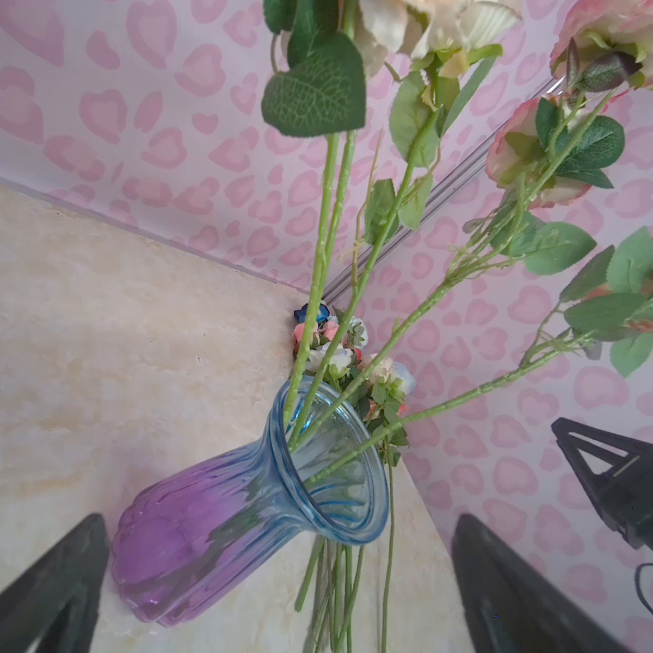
Prompt: To drag the vase at (201, 527) away from the centre of the photo, which way should it be pulled, left or right?
Response: left

Prompt: Going to the vase at (201, 527) and then back again, does the gripper move rightward first, in the camera's view?
Response: no

Prompt: Cropping away the lower part of the picture bit by bit, which of the peach-pink flower at (647, 28) or the vase at (201, 527) is the last to remain?
Response: the peach-pink flower

Prompt: Which way, left or right, should the peach-pink flower at (647, 28) be pushed, as seen from the camera, to bring it to the middle of the picture?
Response: left

Prompt: In image coordinates where y increases downward, which object has the bigger y value: the vase at (201, 527) or the peach-pink flower at (647, 28)?
Response: the vase

Prompt: If you had to nudge the peach-pink flower at (647, 28) out of the gripper's reach, which direction, left or right, in the camera frame would you nudge it?
Response: right

